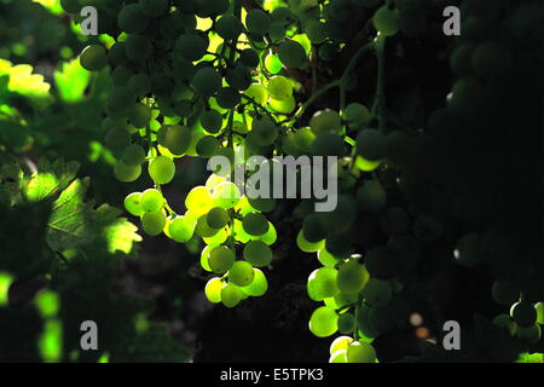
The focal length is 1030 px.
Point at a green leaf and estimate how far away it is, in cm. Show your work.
Position in the image: (70, 218)
Edge pixels: (62, 249), (79, 179)
Span in the image = √((79 - 62)² + (249 - 179)²) = 72 px
Physical span ≈ 4.5 cm
Depth = focal length · physical span / span in the image = 1030 · 4.5 / 72 = 64.4 cm
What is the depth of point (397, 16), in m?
0.50
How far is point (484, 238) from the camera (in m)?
0.46
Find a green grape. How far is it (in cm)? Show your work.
Position in the image: (352, 277)
Edge pixels: (343, 292), (359, 264)
Span in the image = √((359 - 343)² + (292 - 264)²) = 32 px
Physical span ≈ 1.5 cm
Depth = focal length · physical span / span in the image = 1030 · 1.5 / 32 = 48.3 cm
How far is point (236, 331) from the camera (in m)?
0.68
